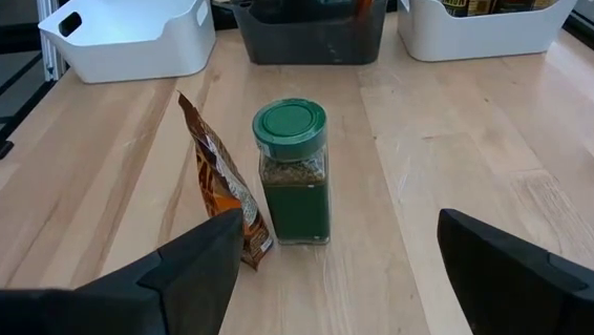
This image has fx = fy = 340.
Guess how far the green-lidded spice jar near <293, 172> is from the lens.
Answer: 207 mm.
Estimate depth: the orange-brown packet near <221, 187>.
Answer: 191 mm.
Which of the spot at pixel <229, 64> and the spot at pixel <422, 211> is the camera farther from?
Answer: The spot at pixel <229, 64>.
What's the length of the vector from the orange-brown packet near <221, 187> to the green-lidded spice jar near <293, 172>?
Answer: 43 mm.
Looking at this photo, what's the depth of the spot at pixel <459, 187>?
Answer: 286 mm.
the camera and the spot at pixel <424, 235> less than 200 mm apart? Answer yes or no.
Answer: No.
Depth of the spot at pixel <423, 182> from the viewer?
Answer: 295 mm.
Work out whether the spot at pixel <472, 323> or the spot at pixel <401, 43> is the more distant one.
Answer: The spot at pixel <401, 43>.
